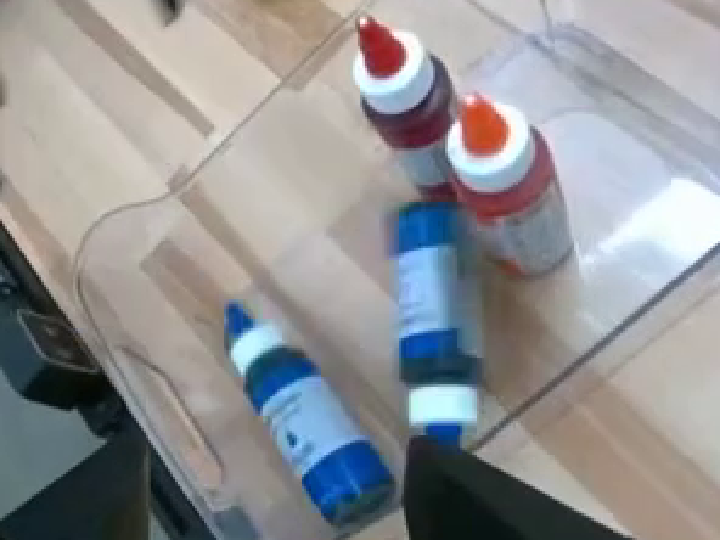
1. How far from the camera would you say point (108, 54) is? Tell me briefly.
About 50.8 centimeters.
2. So is point (215, 79) further from the camera than 100 centimeters, would you say? (yes/no)
No
3. What depth does the camera see point (8, 25) at? Tell me briefly.
Estimated at 55.7 centimeters.
4. Compute the norm of the vector from point (640, 263) to point (212, 212). Tell me briefly.
The distance is about 21.5 centimeters.
